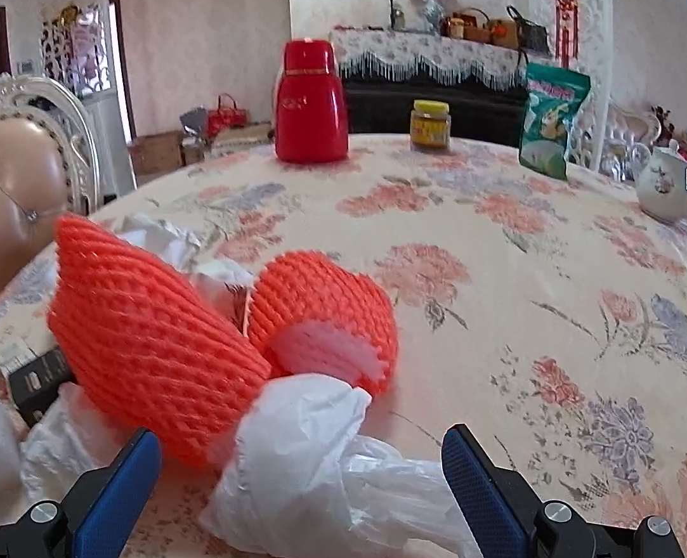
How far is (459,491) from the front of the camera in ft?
0.33

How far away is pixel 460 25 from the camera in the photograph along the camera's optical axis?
2.13 metres

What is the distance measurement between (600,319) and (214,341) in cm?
32.6

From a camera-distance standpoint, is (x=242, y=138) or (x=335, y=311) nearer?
(x=335, y=311)

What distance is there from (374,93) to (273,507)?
7.763 feet

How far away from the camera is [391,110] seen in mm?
2220

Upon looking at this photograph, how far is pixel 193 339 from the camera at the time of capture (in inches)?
5.78

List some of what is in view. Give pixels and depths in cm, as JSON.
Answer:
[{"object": "white plastic bag", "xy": [318, 481], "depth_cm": 11.6}]

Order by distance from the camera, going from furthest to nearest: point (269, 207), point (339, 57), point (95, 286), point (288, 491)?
1. point (339, 57)
2. point (269, 207)
3. point (95, 286)
4. point (288, 491)

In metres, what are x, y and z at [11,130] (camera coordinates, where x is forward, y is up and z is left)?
(0.466, 0.291, 0.565)

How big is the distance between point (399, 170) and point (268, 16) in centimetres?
367.8

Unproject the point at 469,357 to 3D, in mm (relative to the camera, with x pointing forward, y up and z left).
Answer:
(258, -52, -88)

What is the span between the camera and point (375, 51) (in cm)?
213.8

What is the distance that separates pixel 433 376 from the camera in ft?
0.79

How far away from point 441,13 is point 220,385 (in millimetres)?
2833

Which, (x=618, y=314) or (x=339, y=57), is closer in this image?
(x=618, y=314)

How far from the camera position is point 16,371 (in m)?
0.17

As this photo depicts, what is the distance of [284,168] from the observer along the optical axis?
2.162 ft
